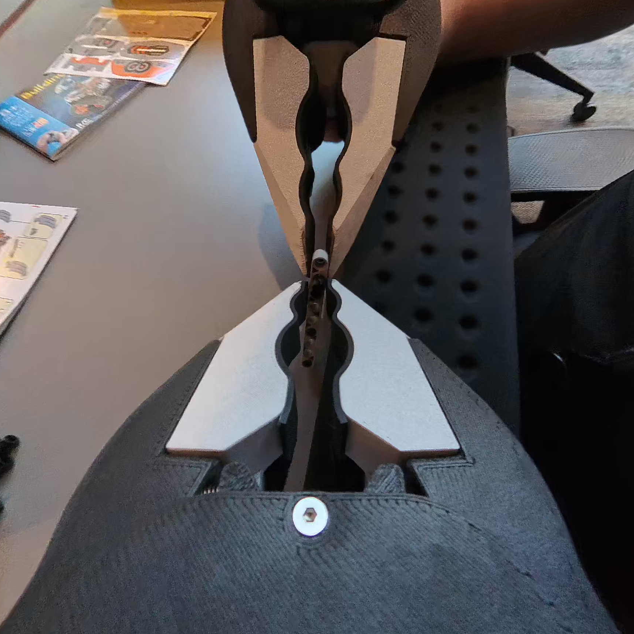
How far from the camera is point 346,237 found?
0.459ft

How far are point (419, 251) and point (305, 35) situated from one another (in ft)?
0.39

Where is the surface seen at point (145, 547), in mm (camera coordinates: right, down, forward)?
(-27, 36, 48)

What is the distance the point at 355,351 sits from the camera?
9.1 cm

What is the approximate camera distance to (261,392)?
7.8 centimetres

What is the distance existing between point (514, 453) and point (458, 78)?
279mm

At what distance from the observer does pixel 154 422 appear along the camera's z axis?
7.1 cm

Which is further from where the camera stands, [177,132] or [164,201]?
[177,132]

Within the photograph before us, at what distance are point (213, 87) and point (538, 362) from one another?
1.203 ft

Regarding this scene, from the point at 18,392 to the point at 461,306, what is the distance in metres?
0.28

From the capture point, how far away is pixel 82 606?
42mm

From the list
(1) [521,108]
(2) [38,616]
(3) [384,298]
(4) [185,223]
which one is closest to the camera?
(2) [38,616]

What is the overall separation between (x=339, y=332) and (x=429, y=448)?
4.7 cm

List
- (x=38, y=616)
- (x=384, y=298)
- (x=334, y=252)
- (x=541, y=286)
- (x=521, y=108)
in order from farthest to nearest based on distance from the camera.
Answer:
1. (x=521, y=108)
2. (x=541, y=286)
3. (x=384, y=298)
4. (x=334, y=252)
5. (x=38, y=616)

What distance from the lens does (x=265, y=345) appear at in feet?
0.31

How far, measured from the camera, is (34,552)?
0.16 metres

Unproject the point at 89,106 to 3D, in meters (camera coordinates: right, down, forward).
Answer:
(-0.232, -0.215, 0.299)

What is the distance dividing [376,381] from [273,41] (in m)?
0.14

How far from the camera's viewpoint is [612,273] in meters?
0.16

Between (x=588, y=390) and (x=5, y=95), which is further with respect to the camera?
(x=5, y=95)

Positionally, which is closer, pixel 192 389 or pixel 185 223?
pixel 192 389

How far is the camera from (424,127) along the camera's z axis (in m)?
0.21

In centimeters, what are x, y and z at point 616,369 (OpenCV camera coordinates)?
(14.3, 2.5, 14.2)
